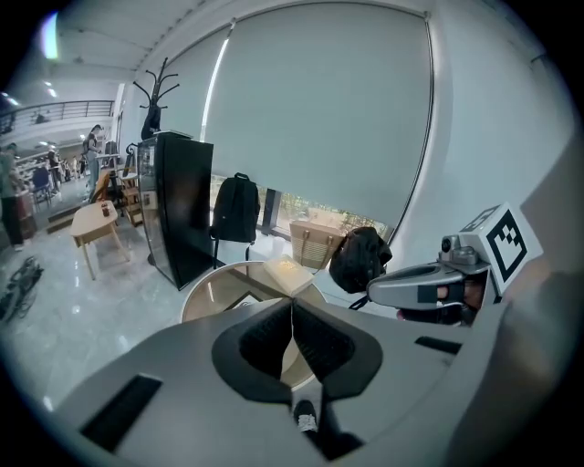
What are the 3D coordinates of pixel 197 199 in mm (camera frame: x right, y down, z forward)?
(-654, -222, 847)

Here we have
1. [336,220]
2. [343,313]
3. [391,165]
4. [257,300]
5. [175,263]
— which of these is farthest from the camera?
[336,220]

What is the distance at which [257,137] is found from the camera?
90.0 centimetres

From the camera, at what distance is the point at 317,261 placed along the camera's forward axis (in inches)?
34.10

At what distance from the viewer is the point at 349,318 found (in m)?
0.07

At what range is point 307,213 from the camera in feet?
4.23

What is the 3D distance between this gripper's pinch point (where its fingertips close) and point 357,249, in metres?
0.63

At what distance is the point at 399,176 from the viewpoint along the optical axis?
68.0cm

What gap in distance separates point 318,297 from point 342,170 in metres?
0.75

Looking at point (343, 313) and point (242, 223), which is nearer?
point (343, 313)

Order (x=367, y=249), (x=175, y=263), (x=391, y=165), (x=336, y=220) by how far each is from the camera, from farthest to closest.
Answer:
(x=336, y=220) → (x=175, y=263) → (x=391, y=165) → (x=367, y=249)

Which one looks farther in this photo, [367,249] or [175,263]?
[175,263]

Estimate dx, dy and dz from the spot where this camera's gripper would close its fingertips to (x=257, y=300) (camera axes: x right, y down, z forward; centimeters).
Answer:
(-14.4, 23.0, 41.0)

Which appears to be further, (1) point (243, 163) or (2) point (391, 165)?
(1) point (243, 163)

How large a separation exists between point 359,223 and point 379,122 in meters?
0.78

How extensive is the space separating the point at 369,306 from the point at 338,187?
78.2cm

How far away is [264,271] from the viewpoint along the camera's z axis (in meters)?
0.73

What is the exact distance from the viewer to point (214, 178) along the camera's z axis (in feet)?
3.90

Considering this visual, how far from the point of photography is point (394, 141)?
62.2cm

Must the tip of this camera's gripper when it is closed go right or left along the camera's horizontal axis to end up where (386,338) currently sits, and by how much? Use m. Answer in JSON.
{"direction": "right", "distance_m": 0.033}

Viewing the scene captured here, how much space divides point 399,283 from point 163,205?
3.292ft

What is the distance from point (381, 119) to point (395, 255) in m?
0.85

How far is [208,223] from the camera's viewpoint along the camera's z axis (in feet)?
3.37

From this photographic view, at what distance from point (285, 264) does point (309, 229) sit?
266mm

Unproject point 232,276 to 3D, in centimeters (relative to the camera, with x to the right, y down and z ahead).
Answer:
(-31.9, 24.8, 69.4)

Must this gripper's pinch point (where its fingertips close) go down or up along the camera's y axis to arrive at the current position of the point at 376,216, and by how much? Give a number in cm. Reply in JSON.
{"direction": "up", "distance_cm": 14.7}

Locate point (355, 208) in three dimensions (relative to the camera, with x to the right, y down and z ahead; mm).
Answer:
(414, -146, 839)
